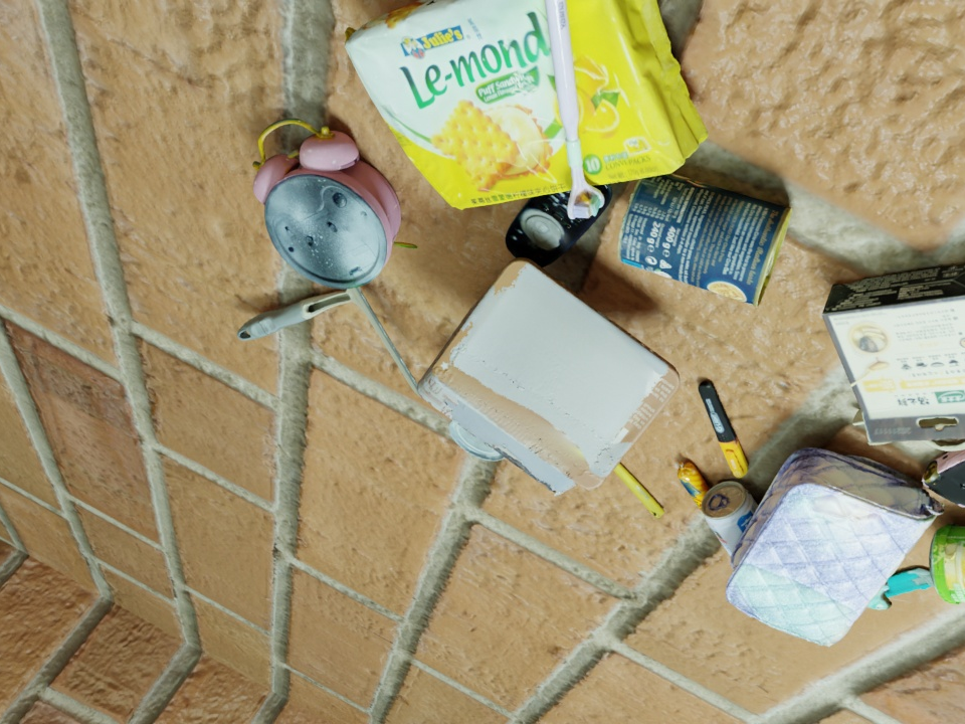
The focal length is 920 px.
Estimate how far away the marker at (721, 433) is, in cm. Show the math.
Opposite edges: (701, 380), (744, 477)
Physical span parallel to the image plane ≈ 10.0 cm
Span in pixels = √((744 - 701)² + (477 - 380)²) = 106 px
Distance from the camera = focal length × physical span / span in pixels = 920 × 10.0 / 106 = 86.8 cm
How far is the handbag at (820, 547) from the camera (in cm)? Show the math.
Opposite edges: (884, 465), (769, 627)
Physical span parallel to the image plane ≈ 18.6 cm
Span in pixels = √((884 - 769)² + (627 - 465)²) = 199 px
Distance from the camera = focal length × physical span / span in pixels = 920 × 18.6 / 199 = 86.0 cm
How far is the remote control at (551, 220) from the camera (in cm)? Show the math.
Opposite edges: (606, 185), (533, 262)
Physical span parallel to the image plane ≈ 8.7 cm
Span in pixels = √((606 - 533)² + (262 - 185)²) = 106 px
Distance from the camera = focal length × physical span / span in pixels = 920 × 8.7 / 106 = 75.5 cm
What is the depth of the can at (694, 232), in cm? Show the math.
Opposite edges: (628, 207), (776, 257)
Physical span parallel to the image plane ≈ 11.5 cm
Span in pixels = √((776 - 628)² + (257 - 207)²) = 156 px
Distance from the camera = focal length × physical span / span in pixels = 920 × 11.5 / 156 = 67.8 cm
